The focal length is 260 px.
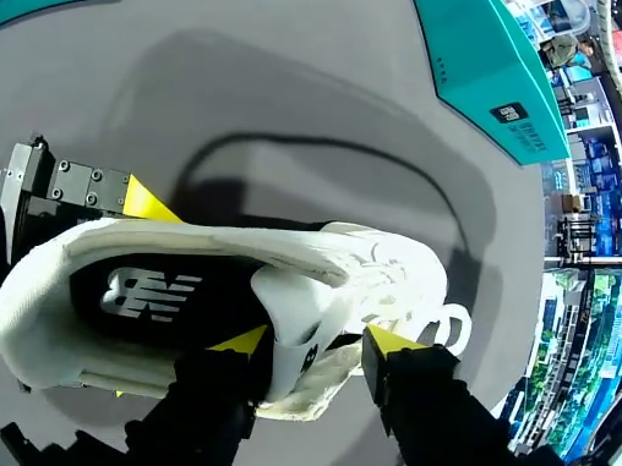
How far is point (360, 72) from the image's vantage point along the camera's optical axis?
0.776 feet

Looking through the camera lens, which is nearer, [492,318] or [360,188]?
[360,188]

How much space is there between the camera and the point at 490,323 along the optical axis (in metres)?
0.355

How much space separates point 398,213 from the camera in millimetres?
251

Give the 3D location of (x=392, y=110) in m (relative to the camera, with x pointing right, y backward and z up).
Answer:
(0.089, -0.254, 0.135)

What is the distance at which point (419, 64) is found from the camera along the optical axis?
11.22 inches

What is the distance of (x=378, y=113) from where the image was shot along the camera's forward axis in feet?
0.801

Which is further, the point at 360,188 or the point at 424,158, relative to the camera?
the point at 424,158

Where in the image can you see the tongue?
(295, 319)

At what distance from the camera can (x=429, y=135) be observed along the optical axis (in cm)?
28.0

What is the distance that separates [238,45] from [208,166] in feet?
0.388

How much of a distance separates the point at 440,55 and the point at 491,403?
2.358 ft

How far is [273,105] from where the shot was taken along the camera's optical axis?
0.194 metres

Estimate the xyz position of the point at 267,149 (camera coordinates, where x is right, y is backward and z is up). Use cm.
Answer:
(-3.4, -19.2, 6.4)

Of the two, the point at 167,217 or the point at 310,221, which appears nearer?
the point at 167,217

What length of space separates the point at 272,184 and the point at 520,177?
1.886ft

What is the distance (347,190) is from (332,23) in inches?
7.90

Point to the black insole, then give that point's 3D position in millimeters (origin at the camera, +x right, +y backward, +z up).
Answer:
(154,301), at (-85, -119, -37)

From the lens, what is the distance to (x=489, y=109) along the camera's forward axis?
0.939 feet
